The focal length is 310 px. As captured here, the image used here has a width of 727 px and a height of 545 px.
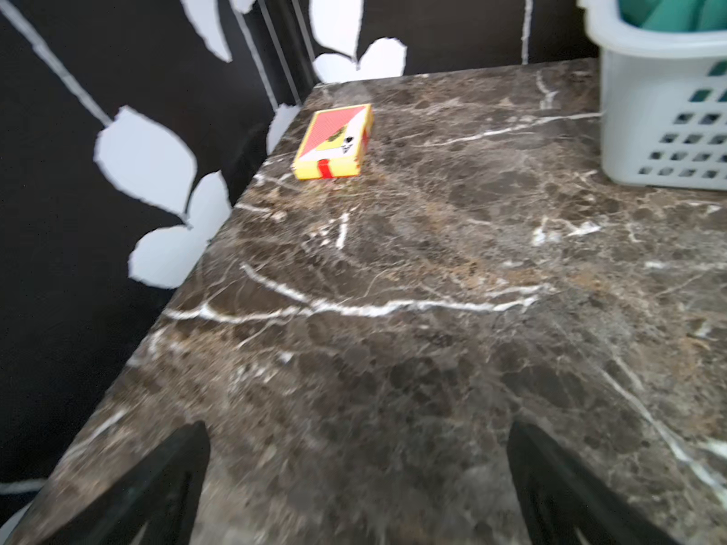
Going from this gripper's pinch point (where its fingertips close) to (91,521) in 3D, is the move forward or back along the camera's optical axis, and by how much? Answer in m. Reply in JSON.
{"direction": "back", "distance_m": 0.035}

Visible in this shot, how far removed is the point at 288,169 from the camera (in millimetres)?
336

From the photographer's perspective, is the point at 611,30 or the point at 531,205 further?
the point at 531,205

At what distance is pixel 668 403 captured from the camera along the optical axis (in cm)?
14.7

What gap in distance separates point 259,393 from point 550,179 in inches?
10.18

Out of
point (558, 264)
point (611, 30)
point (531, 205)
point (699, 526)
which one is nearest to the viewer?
point (699, 526)

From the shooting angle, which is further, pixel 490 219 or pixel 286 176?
pixel 286 176

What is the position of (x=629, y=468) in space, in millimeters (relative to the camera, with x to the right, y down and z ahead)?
(118, 82, 138)

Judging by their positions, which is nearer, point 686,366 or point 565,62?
point 686,366

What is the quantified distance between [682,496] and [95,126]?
405mm

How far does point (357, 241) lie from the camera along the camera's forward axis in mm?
250

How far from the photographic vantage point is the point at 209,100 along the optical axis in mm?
321

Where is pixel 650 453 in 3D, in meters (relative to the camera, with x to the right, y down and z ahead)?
(0.129, 0.076, 0.139)

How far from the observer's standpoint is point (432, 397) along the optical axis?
17.2 cm

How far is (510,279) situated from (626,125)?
0.352ft

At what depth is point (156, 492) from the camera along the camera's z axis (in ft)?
0.246

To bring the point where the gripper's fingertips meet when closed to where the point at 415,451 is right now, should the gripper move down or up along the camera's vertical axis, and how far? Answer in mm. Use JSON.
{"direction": "down", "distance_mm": 38}

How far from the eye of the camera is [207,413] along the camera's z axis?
7.73 inches

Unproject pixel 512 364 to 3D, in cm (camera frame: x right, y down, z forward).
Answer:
(8.3, 4.8, 17.1)

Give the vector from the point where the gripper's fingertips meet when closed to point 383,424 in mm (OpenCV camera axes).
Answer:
(11, 30, 73)

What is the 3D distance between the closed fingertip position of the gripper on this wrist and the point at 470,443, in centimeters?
8.7

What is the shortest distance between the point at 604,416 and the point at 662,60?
16.4 centimetres

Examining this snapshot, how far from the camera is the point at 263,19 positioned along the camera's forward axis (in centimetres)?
37.8

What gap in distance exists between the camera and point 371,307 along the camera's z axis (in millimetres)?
213

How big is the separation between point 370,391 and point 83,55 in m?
0.305

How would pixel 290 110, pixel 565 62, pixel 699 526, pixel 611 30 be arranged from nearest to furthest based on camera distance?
pixel 699 526 → pixel 611 30 → pixel 565 62 → pixel 290 110

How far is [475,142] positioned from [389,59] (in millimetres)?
203
